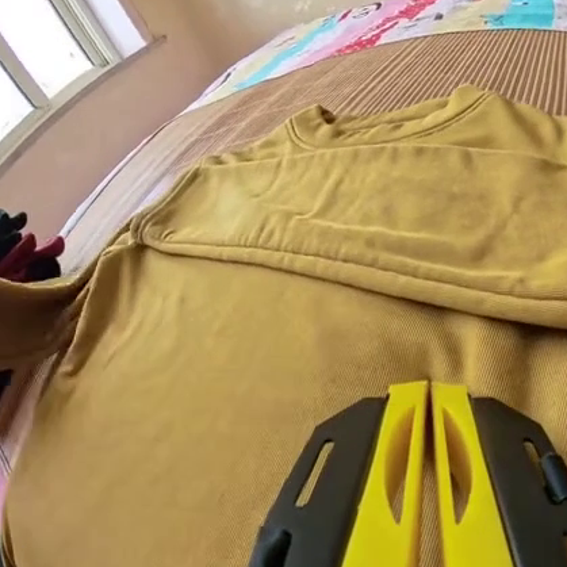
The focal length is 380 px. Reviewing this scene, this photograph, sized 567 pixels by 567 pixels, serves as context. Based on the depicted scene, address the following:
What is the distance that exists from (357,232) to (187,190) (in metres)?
0.266

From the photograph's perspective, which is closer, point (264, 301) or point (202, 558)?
point (202, 558)

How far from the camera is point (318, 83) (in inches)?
25.16

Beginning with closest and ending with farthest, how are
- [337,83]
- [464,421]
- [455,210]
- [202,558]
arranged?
1. [464,421]
2. [202,558]
3. [455,210]
4. [337,83]

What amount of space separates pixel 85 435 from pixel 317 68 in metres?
0.733

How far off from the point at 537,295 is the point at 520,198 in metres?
0.083

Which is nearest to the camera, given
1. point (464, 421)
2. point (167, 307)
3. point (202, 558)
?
point (464, 421)

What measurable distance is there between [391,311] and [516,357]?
0.072 meters

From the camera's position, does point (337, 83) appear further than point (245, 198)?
Yes

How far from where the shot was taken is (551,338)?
0.143 meters

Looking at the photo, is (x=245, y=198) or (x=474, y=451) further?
(x=245, y=198)

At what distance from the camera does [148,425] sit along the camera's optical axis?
9.62 inches

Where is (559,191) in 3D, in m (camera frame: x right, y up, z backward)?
(0.158, 0.068, -0.193)

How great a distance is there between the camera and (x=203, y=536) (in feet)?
0.546

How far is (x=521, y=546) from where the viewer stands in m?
0.048

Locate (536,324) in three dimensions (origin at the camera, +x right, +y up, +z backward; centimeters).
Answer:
(11.6, -1.4, -15.1)

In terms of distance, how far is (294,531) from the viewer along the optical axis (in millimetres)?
67

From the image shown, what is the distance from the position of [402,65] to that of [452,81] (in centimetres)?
14.1

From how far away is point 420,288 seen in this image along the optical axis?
0.630 feet

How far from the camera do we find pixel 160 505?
0.195 m

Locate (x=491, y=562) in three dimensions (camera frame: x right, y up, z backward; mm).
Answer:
(35, -49, -48)

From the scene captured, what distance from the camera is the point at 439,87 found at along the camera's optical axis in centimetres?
42.1

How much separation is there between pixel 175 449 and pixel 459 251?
19.8cm
